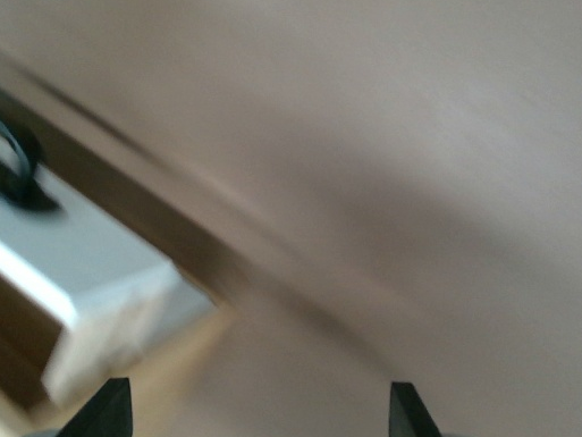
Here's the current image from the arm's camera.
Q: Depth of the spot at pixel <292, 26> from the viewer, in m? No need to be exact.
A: About 0.33 meters.
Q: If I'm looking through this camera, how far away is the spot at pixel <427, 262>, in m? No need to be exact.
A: About 0.32 meters.
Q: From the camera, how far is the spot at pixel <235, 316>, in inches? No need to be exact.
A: About 15 inches.
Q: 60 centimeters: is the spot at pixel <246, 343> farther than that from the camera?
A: No.
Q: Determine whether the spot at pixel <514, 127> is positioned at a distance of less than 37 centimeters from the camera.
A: Yes.
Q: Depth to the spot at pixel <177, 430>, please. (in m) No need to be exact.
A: About 0.41 meters.
